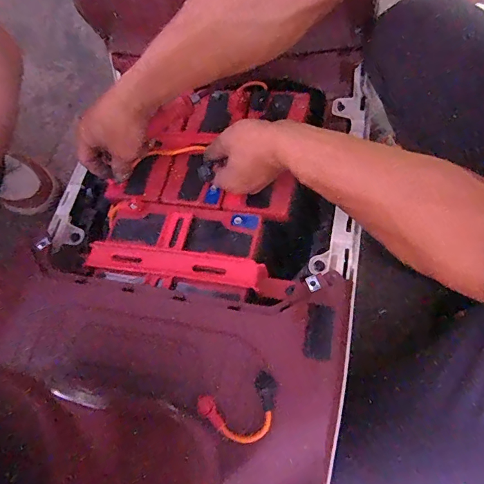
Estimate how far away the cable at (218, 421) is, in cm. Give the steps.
Edge pixels: (198, 412), (275, 380)
True size ≈ 7.1 cm
Apparent size = √((275 − 198)² + (412 − 380)²) = 83 px
Focal length ≈ 400 px
Distance = focal length × true size ÷ apparent size = 400 × 7.1 ÷ 83 = 34.2 cm
